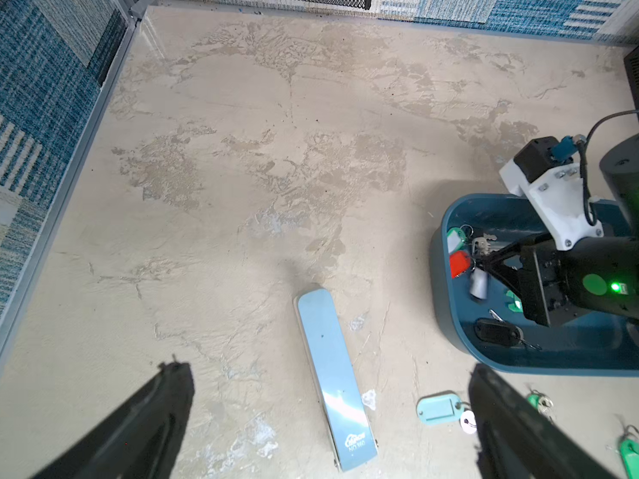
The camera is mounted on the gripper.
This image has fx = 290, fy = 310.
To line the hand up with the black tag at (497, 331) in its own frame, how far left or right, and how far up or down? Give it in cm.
18.6 centimeters to the right / 16.8 centimeters down
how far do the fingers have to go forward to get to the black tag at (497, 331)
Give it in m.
0.170 meters
